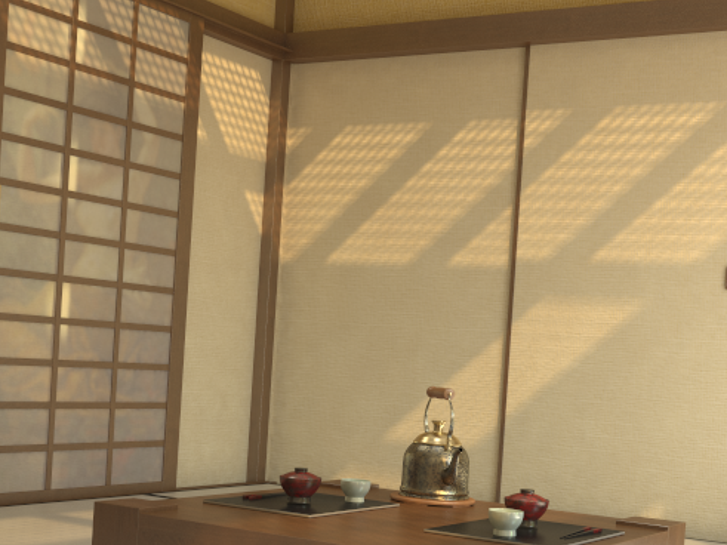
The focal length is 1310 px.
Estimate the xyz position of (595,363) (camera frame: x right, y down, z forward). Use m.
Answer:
(1.07, 0.42, 6.03)

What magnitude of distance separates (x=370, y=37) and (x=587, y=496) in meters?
2.53

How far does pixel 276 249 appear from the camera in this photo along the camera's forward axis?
22.9ft

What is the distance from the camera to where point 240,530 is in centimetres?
262

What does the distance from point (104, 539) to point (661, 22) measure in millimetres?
4025

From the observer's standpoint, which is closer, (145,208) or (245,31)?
(145,208)

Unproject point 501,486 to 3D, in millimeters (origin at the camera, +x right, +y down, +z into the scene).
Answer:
(659, 1023, 6222)

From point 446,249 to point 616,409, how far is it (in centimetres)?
119

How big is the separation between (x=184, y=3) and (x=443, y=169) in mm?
1472

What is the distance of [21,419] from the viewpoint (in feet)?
17.8

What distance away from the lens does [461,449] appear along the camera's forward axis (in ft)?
10.6

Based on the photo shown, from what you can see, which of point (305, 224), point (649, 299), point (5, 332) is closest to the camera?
point (5, 332)

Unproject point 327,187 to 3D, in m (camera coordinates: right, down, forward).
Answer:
(-0.19, -0.44, 6.92)

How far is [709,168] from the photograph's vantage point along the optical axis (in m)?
5.84

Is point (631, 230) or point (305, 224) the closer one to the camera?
point (631, 230)

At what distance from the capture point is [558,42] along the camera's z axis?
6.26m

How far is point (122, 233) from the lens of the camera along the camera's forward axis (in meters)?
5.92

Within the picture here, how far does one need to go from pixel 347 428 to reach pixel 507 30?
6.97 feet

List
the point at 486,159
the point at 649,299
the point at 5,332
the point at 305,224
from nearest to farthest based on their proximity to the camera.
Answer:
1. the point at 5,332
2. the point at 649,299
3. the point at 486,159
4. the point at 305,224

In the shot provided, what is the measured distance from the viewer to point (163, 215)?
20.2 ft

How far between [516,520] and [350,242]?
419 centimetres

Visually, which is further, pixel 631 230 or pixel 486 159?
pixel 486 159

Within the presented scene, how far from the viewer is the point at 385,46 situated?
263 inches
